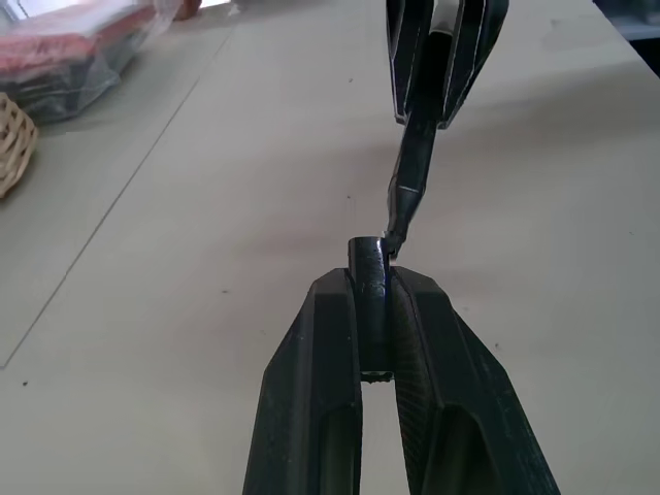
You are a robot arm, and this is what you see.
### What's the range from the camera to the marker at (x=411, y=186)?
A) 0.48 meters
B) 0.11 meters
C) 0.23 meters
B

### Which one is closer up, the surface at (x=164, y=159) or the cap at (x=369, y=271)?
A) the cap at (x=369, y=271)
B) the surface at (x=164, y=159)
A

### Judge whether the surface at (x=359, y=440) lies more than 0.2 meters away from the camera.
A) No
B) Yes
A

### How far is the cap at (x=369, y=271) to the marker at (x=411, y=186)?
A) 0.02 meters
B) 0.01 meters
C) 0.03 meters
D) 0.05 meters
C

